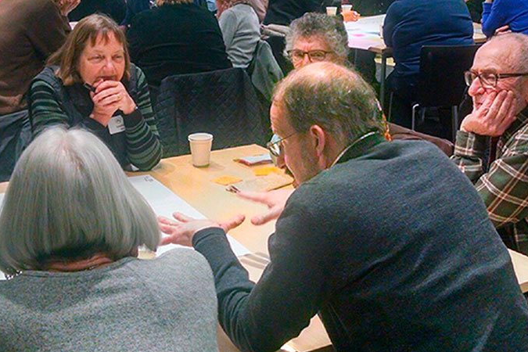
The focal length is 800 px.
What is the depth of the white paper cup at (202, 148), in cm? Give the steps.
Edge pixels: (200, 132), (200, 167)
Real size ≈ 12.5 cm
Apparent size = 167 - 132 = 35 px
Depth = focal length · real size / apparent size = 800 · 12.5 / 35 = 285.7 cm
